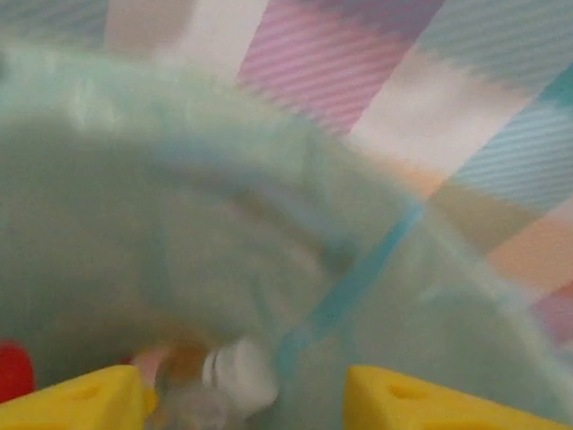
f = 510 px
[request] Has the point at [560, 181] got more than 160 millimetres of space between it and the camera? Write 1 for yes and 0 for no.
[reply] 1
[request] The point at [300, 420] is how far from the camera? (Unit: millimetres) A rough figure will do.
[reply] about 214 millimetres
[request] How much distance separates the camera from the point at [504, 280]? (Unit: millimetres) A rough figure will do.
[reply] about 496 millimetres
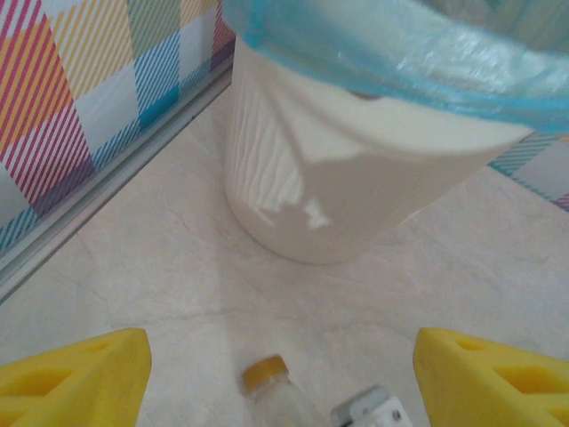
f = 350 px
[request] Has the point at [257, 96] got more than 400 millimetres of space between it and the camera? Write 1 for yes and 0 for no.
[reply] 0
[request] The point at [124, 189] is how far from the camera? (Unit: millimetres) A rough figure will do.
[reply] about 395 millimetres
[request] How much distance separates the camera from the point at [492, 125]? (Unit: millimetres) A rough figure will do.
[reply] about 181 millimetres
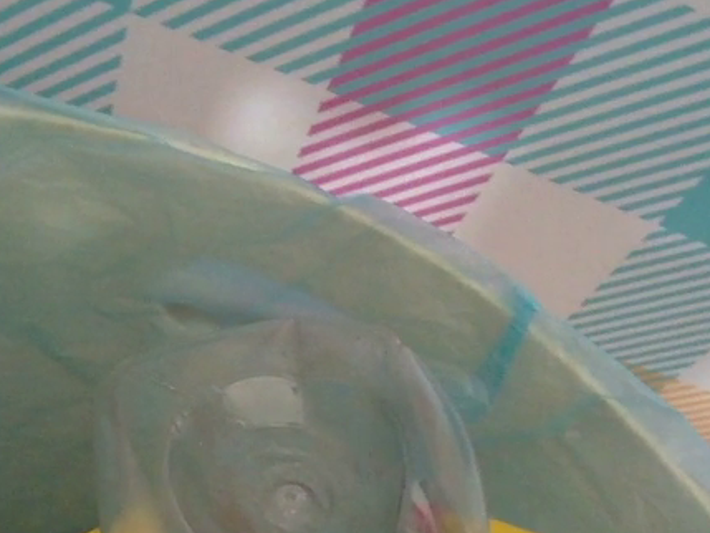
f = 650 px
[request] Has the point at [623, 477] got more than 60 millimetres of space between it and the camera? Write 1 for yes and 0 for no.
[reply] 1
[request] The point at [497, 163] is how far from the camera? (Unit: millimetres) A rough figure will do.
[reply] about 309 millimetres
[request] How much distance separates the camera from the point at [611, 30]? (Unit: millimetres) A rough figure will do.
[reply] about 268 millimetres
